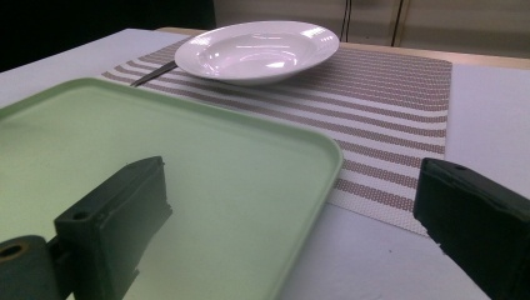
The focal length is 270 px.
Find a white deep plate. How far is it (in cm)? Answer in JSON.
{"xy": [256, 50], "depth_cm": 40.4}
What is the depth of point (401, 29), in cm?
131.0
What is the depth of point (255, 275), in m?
0.15
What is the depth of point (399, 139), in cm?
23.0
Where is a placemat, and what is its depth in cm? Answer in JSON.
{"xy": [386, 94], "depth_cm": 28.9}
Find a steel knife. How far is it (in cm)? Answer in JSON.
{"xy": [153, 73], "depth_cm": 38.6}
